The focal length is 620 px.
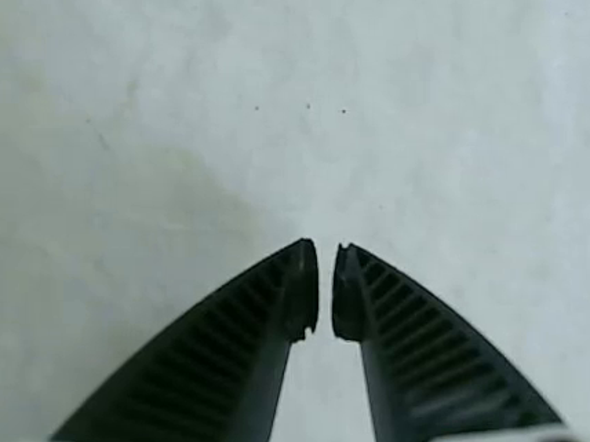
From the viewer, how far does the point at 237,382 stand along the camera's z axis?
0.098 m

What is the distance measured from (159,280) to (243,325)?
5.9cm

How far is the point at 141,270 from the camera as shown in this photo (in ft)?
0.543

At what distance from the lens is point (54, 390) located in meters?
0.159

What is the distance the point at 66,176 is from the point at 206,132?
0.122 ft

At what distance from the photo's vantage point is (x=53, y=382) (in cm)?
16.0

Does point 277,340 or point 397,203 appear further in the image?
point 397,203

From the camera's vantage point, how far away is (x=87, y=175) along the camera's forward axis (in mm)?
167

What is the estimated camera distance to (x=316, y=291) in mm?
132

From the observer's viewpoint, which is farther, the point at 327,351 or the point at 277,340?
the point at 327,351

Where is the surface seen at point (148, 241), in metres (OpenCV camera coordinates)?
(-0.038, 0.005, 0.167)

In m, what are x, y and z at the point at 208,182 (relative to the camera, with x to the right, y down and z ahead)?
(-0.023, -0.010, 0.171)

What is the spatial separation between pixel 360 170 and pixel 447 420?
100 millimetres

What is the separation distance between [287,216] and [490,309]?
63 millimetres

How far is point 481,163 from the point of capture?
0.181m

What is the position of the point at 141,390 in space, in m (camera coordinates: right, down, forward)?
(-0.022, 0.025, 0.096)

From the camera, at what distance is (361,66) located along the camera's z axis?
18.1 cm

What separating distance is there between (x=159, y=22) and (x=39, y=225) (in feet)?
0.207

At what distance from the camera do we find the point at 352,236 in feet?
0.570

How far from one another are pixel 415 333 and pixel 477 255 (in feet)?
0.265

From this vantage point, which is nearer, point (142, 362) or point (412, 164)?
point (142, 362)
